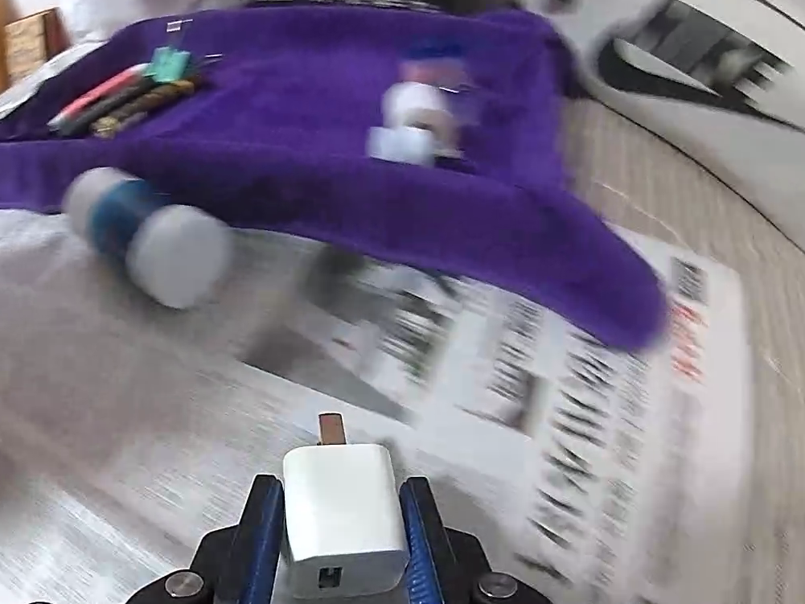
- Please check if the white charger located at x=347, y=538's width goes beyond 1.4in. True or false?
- False
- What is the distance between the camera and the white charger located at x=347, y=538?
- About 9.7cm from the camera.
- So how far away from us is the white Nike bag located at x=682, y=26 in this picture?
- Its depth is about 17.6cm.
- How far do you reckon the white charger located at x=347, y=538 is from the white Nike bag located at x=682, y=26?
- Approximately 30.1cm.
